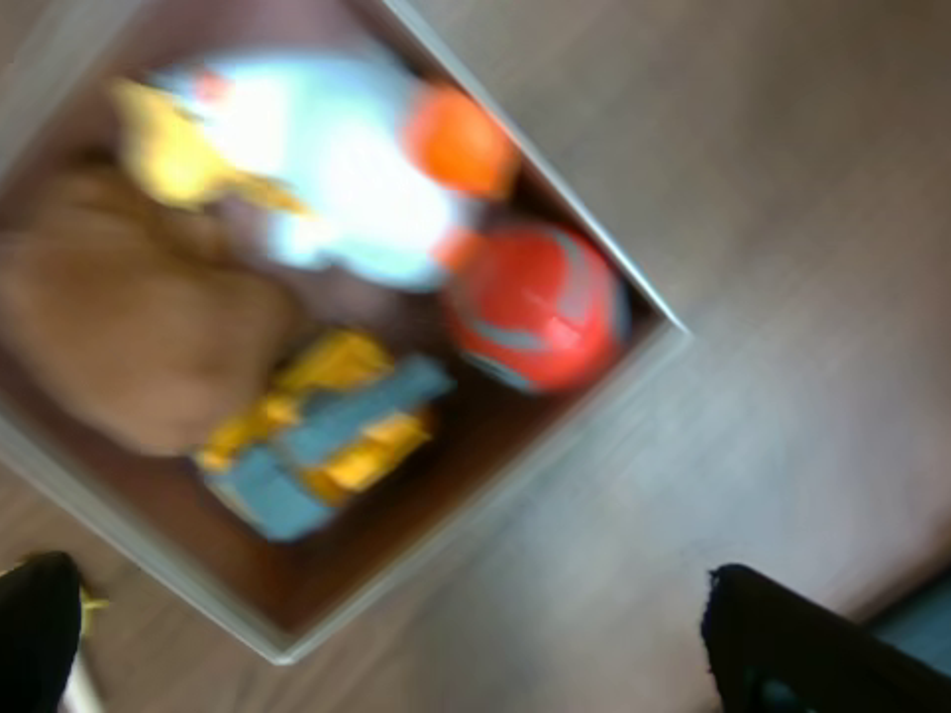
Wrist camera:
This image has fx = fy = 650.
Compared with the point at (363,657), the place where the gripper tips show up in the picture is higher.
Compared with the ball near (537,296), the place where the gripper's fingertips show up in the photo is lower.
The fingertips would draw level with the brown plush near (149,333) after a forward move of 0.128m.
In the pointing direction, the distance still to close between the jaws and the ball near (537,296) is 0.127m.
